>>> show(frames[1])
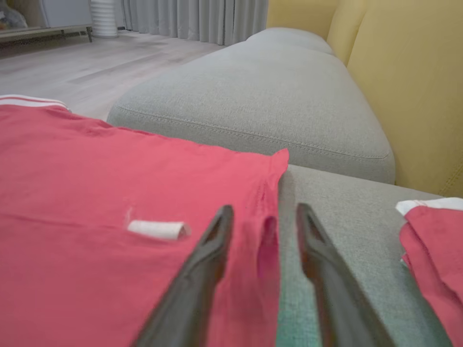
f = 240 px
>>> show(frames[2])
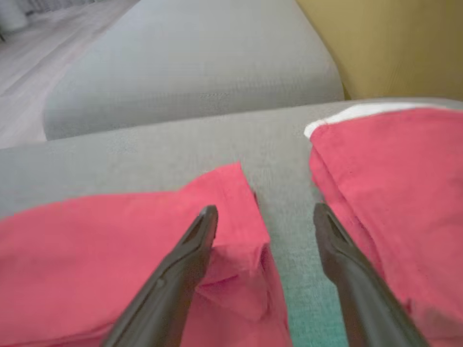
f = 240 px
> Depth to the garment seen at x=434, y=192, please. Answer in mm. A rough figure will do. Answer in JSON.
{"value_mm": 105}
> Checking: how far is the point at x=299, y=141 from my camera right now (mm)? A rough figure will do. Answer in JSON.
{"value_mm": 213}
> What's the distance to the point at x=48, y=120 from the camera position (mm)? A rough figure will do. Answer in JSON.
{"value_mm": 441}
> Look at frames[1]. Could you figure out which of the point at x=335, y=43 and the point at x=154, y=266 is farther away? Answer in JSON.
{"value": "point at x=335, y=43"}
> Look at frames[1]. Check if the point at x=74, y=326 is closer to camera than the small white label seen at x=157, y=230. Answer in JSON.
{"value": true}
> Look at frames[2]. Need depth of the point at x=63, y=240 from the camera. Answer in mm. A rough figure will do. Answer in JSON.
{"value_mm": 141}
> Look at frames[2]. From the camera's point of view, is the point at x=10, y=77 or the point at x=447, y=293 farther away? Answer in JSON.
{"value": "point at x=10, y=77"}
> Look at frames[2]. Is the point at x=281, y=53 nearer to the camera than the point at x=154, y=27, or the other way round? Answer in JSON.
{"value": "point at x=281, y=53"}
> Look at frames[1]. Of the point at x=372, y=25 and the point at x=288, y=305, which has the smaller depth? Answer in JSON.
{"value": "point at x=288, y=305"}
